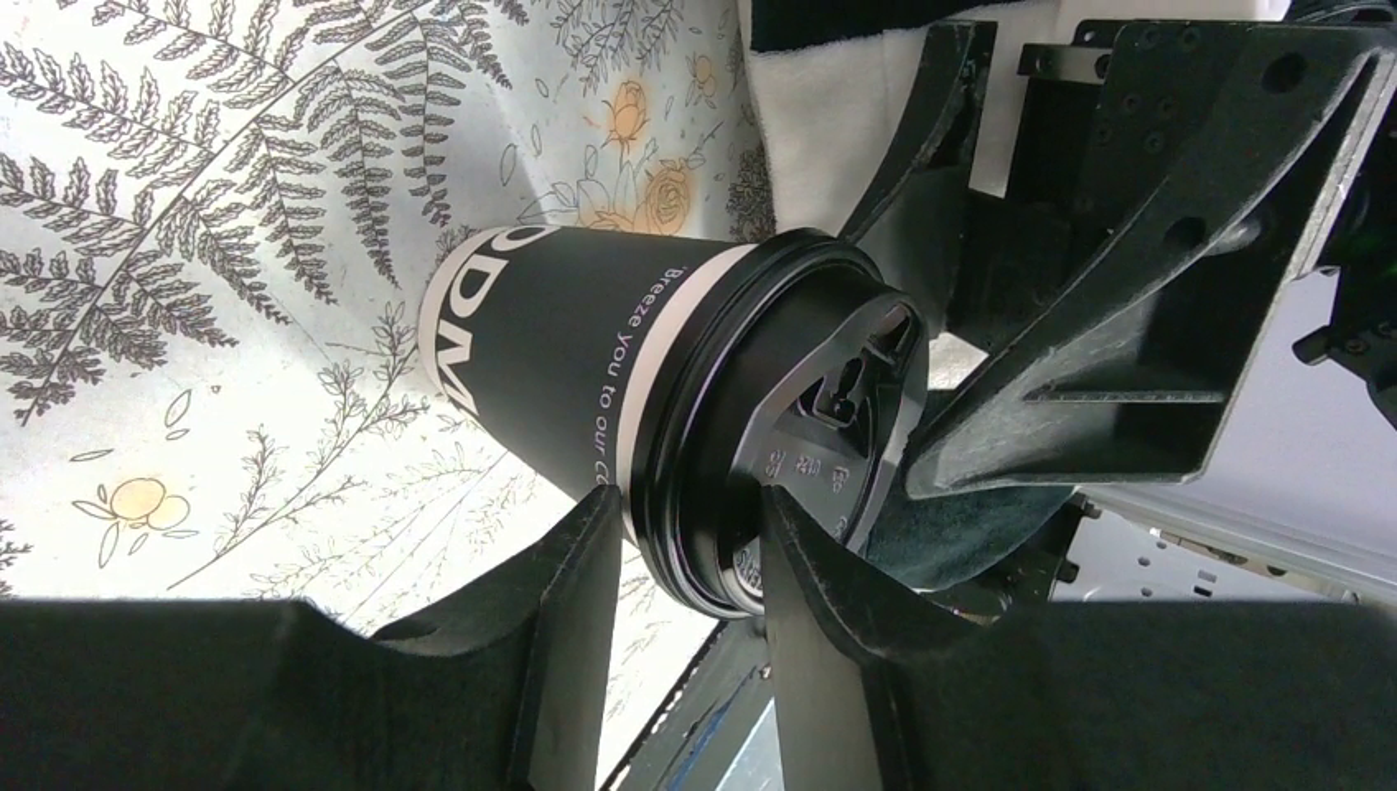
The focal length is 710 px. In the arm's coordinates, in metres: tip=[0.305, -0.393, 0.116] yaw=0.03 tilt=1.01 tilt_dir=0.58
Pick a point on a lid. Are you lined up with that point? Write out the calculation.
Lid: pixel (822, 429)
Spot straight below the gripper: (486, 411)
Offset right in the picture: about 0.019 m
Offset up in the picture: about 0.012 m, after correcting for the viewing angle (in raw pixels, the point is below the landing spot)
Picture right, in the arm's axes = (cos(yaw), sin(yaw)) = (cos(0.03), sin(0.03)) = (1.000, 0.030)
Picture up, in the arm's axes = (-sin(yaw), cos(yaw)) = (-0.030, 1.000)
Move = offset right * picture right + offset up * picture up = 0.019 * (1.000, 0.030) + 0.012 * (-0.030, 1.000) = (0.019, 0.013) m
Target = tip + move = (0.305, -0.393) + (0.019, 0.013) = (0.324, -0.380) m
Length of the move = sqrt(0.019^2 + 0.013^2) = 0.023 m
Lined up (within 0.02 m)? 0.023 >= 0.02, so no
